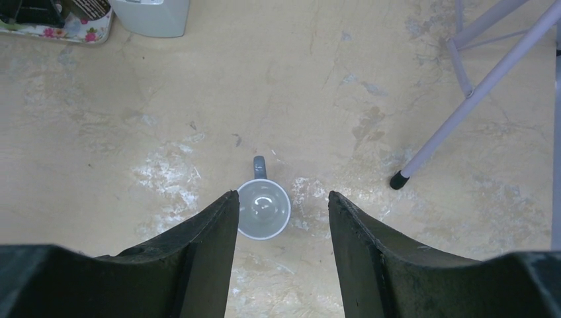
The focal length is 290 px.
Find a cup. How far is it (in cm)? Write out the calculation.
Position in the image: (263, 197)
Endpoints: (263, 157), (264, 239)
Span in pixels = sqrt((264 - 263)^2 + (239 - 157)^2) = 82 px
Physical span: about 9.8 cm
Distance from the camera = focal length * physical span / span in pixels = 290 * 9.8 / 82 = 34.7 cm
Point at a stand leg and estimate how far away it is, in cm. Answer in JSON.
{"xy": [505, 62], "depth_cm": 28.4}
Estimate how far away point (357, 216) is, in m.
0.105
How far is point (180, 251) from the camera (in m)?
0.074
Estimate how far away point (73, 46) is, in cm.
43.6
